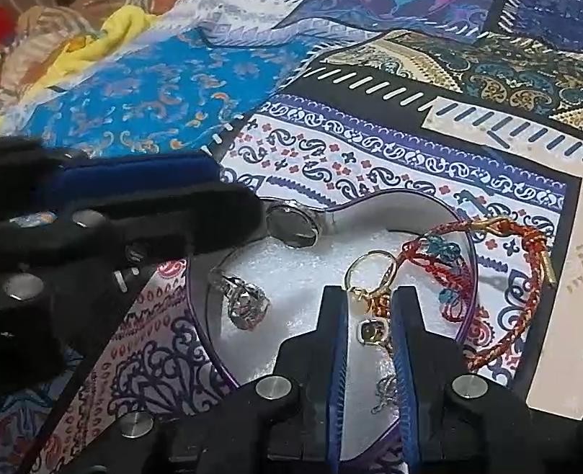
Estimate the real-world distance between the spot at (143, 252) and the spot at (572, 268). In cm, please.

Approximately 16.2 cm

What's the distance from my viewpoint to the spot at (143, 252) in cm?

Approximately 10.0 cm

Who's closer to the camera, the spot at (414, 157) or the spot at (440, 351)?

The spot at (440, 351)

